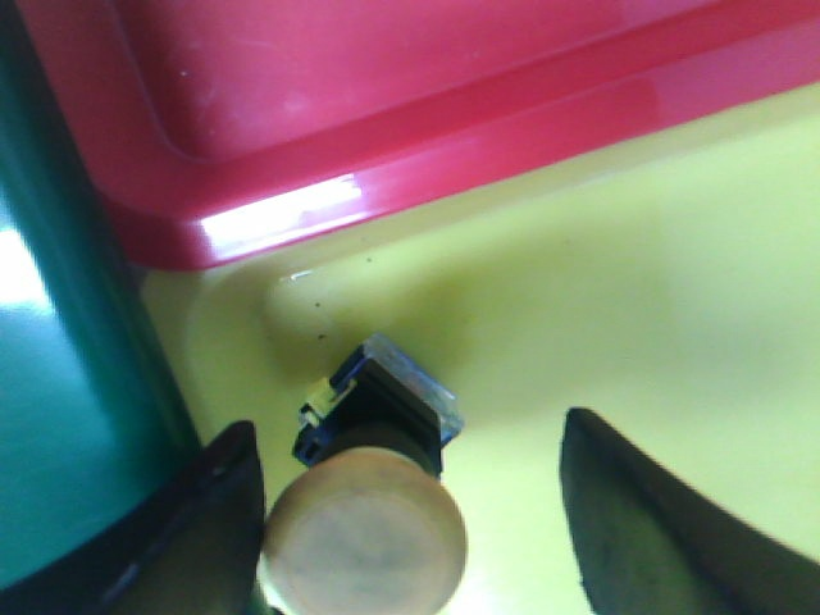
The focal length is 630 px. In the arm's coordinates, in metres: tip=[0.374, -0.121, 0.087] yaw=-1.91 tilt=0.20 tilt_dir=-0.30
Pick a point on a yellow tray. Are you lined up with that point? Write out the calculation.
Yellow tray: pixel (633, 281)
Where the gripper would land: (422, 465)
Error right in the picture: about 0.062 m
Error up in the picture: about 0.022 m
Picture right, in the arm's axes = (cos(yaw), sin(yaw)) = (cos(-1.91), sin(-1.91)) = (-0.333, -0.943)
Picture up, in the arm's axes = (-sin(yaw), cos(yaw)) = (0.943, -0.333)
Move = error right * picture right + error up * picture up = 0.062 * (-0.333, -0.943) + 0.022 * (0.943, -0.333) = (0.000, -0.066) m
Goal = tip + move = (0.374, -0.121) + (0.000, -0.066) = (0.374, -0.187) m
Length of the move = sqrt(0.000^2 + (-0.066)^2) = 0.066 m
Lined up (within 0.02 m)? 0.066 >= 0.02, so no
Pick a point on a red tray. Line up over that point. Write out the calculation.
Red tray: pixel (246, 127)
Where the gripper would land: (422, 465)
Error right in the picture: about -0.046 m
Error up in the picture: about 0.068 m
Picture right, in the arm's axes = (cos(yaw), sin(yaw)) = (cos(-1.91), sin(-1.91)) = (-0.333, -0.943)
Picture up, in the arm's axes = (-sin(yaw), cos(yaw)) = (0.943, -0.333)
Move = error right * picture right + error up * picture up = -0.046 * (-0.333, -0.943) + 0.068 * (0.943, -0.333) = (0.079, 0.021) m
Goal = tip + move = (0.374, -0.121) + (0.079, 0.021) = (0.453, -0.100) m
Length of the move = sqrt(0.079^2 + 0.021^2) = 0.082 m
Lined up to begin with (within 0.02 m)? 0.082 >= 0.02, so no
